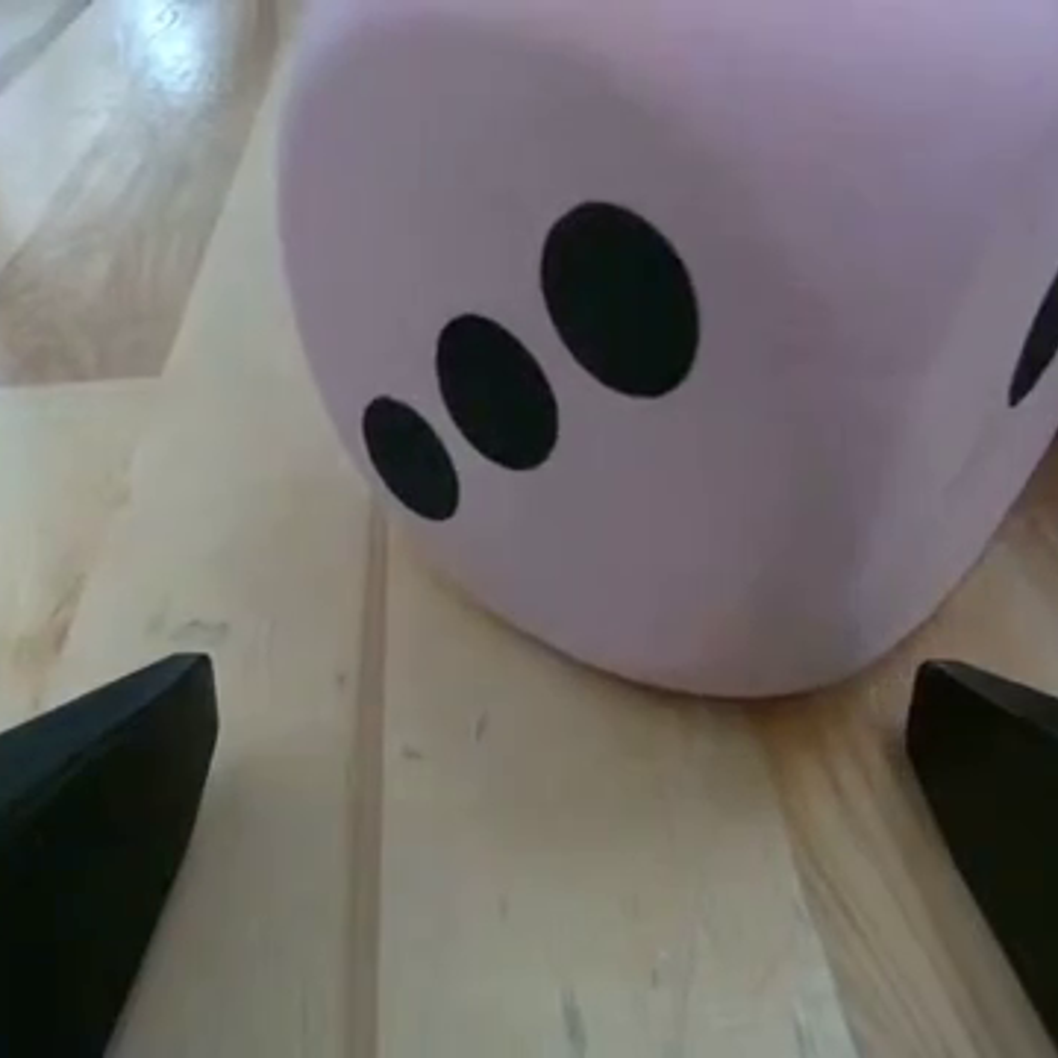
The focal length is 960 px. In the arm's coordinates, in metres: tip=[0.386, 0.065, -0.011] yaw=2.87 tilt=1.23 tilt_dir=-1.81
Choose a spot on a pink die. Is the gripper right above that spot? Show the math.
Pink die: at (718, 239)
Going straight down, the gripper lands at: (572, 694)
Error right in the image ≈ 0.010 m
Error up in the image ≈ -0.005 m (measured in the arm's xy plane; from this camera angle, the point appears above the landing spot)
Image right, in the arm's axes = (cos(yaw), sin(yaw)) = (cos(2.87), sin(2.87)) = (-0.963, 0.268)
Image up, in the arm's axes = (-sin(yaw), cos(yaw)) = (-0.268, -0.963)
Move = error right × image right + error up × image up = 0.010 × (-0.963, 0.268) + (-0.005) × (-0.268, -0.963) = (-0.008, 0.007) m
Goal = tip + move = (0.386, 0.065) + (-0.008, 0.007) = (0.378, 0.072) m
Length of the move = √((-0.008)² + 0.007²) = 0.011 m
Lined up (within 0.02 m)? 0.011 < 0.02, so yes
